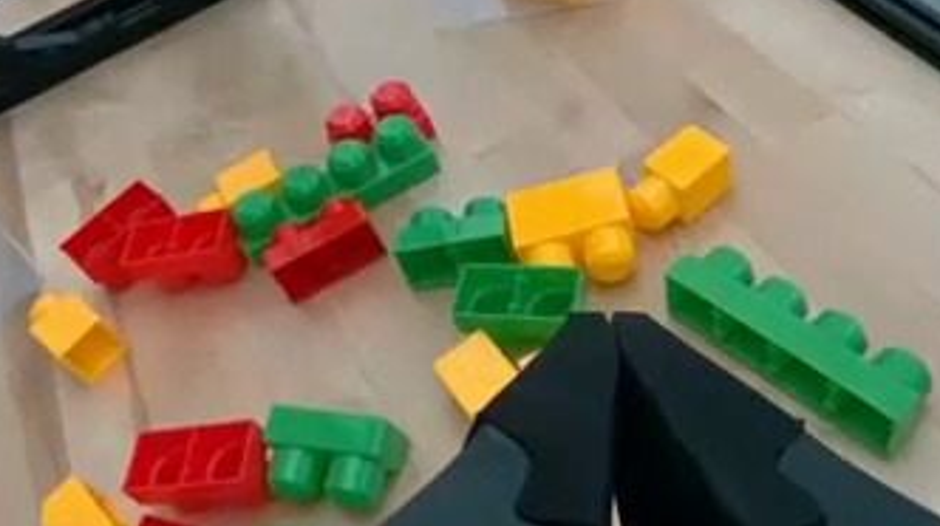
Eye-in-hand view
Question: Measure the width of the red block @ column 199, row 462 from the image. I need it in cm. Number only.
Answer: 3.9

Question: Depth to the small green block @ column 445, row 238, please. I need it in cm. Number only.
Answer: 49.5

